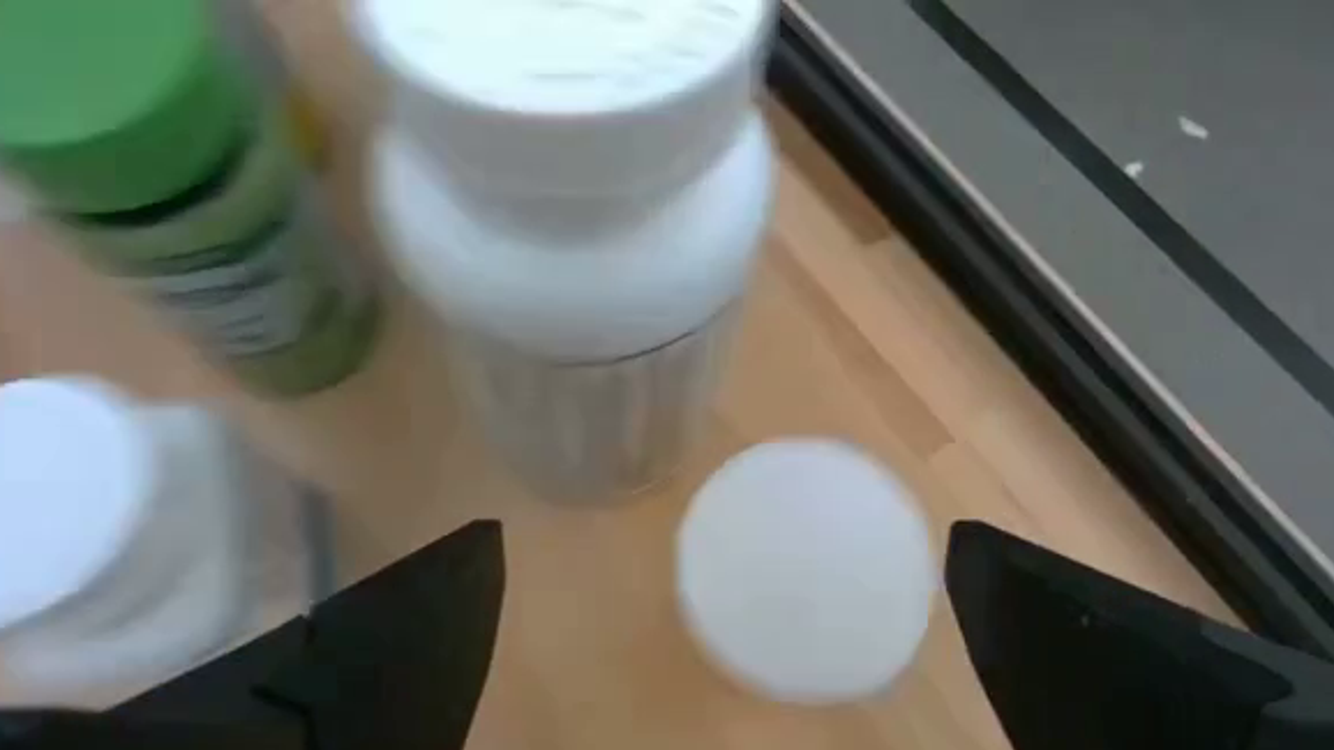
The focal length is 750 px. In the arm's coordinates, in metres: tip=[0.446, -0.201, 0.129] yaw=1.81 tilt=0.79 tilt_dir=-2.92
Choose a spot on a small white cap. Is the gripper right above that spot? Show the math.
Small white cap: at (802, 566)
Going straight down, the gripper lands at: (724, 575)
Error right in the picture ≈ 0.014 m
Error up in the picture ≈ 0.002 m
Picture right, in the arm's axes = (cos(yaw), sin(yaw)) = (cos(1.81), sin(1.81)) = (-0.237, 0.972)
Picture up, in the arm's axes = (-sin(yaw), cos(yaw)) = (-0.972, -0.237)
Move = error right × picture right + error up × picture up = 0.014 × (-0.237, 0.972) + 0.002 × (-0.972, -0.237) = (-0.005, 0.013) m
New position = tip + move = (0.446, -0.201) + (-0.005, 0.013) = (0.441, -0.188) m
Length of the move = √((-0.005)² + 0.013²) = 0.014 m
Lined up (within 0.02 m)? 0.014 < 0.02, so yes
